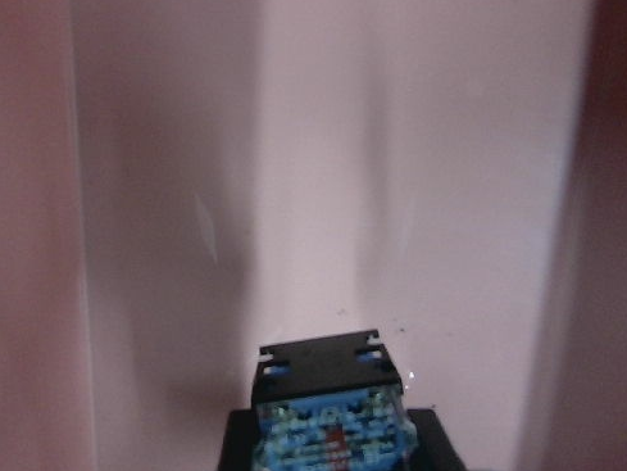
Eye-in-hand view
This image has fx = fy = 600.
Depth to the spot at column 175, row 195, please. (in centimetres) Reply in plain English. From the lens, the spot at column 175, row 195 is about 19 cm away.
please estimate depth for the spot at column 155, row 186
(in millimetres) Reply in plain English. Seen from the camera, the spot at column 155, row 186 lies at a depth of 188 mm.
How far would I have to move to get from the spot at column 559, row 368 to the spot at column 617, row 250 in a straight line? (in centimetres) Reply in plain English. Measured in 3D, the distance from the spot at column 559, row 368 to the spot at column 617, row 250 is 5 cm.
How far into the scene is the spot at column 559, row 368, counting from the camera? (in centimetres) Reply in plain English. The spot at column 559, row 368 has a depth from the camera of 21 cm.
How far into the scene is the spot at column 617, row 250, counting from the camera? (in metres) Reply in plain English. The camera is separated from the spot at column 617, row 250 by 0.20 m.
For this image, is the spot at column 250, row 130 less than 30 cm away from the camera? yes
